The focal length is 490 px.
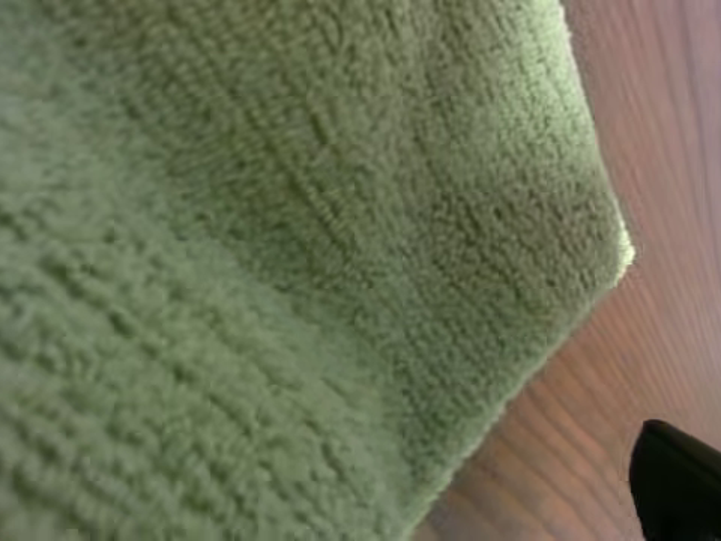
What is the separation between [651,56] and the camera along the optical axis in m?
0.172

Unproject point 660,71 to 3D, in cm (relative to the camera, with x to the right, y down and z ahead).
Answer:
(11.7, -7.8, 17.8)

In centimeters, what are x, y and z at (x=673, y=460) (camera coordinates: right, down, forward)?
(5.2, 3.2, 7.6)

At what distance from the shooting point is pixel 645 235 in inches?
8.05

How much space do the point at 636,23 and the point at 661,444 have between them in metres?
0.149

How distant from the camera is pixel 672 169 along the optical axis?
0.667 feet

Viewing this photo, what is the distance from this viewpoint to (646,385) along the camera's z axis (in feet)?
0.819

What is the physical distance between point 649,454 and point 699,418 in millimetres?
310

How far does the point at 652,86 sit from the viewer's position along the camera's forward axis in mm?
177

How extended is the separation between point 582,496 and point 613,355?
80 millimetres

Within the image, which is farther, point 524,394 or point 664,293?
point 664,293

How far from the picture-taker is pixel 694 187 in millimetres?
221

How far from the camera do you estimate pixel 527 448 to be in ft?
0.640

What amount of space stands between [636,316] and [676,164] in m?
0.072

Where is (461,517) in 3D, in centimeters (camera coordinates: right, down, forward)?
(3.9, 9.4, 18.1)

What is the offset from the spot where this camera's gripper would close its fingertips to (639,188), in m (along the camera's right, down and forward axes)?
(0.107, -0.068, 0.097)

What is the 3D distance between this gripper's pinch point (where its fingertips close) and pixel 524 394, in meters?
0.105

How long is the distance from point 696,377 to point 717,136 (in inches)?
6.28

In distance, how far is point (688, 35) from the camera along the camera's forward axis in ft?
0.599

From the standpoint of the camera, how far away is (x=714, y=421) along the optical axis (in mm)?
345

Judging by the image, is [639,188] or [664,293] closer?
[639,188]

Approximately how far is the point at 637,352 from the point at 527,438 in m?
0.086
